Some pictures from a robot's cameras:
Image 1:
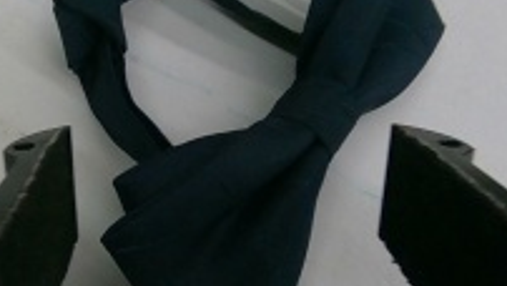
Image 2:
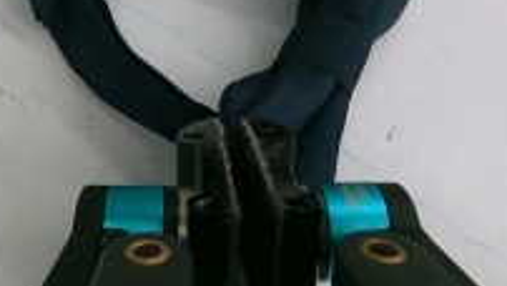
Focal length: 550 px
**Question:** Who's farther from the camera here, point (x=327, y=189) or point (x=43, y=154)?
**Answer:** point (x=43, y=154)

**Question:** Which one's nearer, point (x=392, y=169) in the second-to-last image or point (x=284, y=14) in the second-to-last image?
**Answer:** point (x=392, y=169) in the second-to-last image

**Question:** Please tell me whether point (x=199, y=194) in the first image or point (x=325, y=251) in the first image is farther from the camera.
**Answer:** point (x=325, y=251) in the first image

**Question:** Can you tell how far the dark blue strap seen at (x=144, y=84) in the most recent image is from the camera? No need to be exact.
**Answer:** 110 mm

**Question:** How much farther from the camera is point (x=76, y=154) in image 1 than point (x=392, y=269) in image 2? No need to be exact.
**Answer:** 72 mm

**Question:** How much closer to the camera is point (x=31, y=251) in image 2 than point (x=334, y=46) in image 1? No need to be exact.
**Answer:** 28 mm

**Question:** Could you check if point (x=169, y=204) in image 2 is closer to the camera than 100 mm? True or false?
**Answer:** true

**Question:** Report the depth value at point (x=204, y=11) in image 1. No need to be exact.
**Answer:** 170 mm

